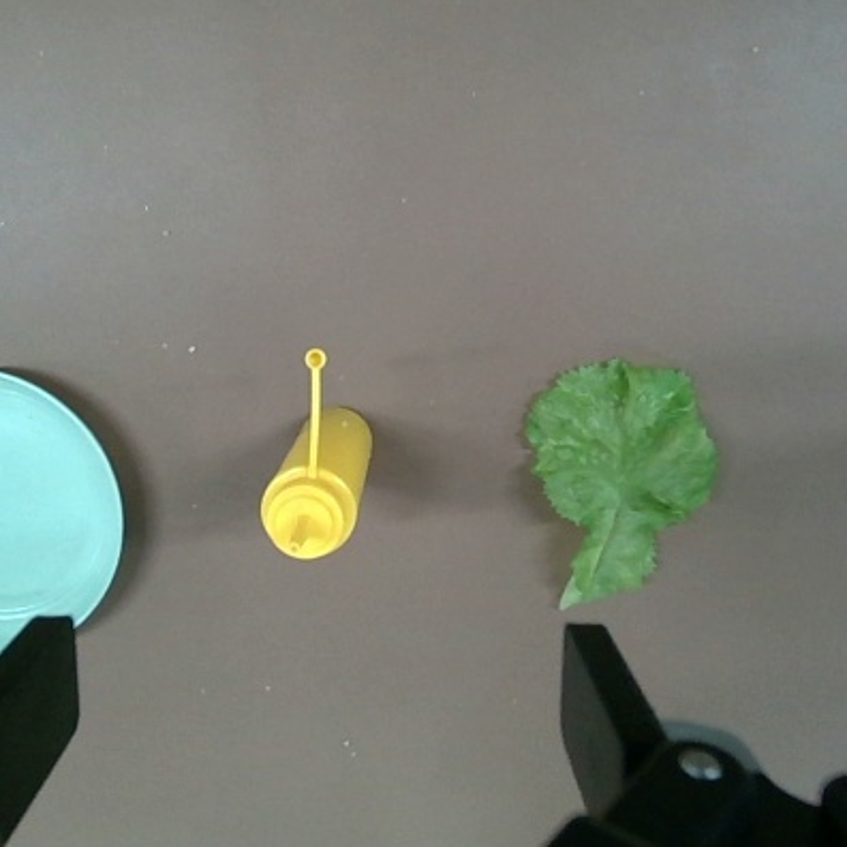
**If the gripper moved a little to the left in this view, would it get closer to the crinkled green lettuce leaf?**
no

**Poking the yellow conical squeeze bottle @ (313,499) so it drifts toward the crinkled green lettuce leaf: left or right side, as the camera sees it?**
left

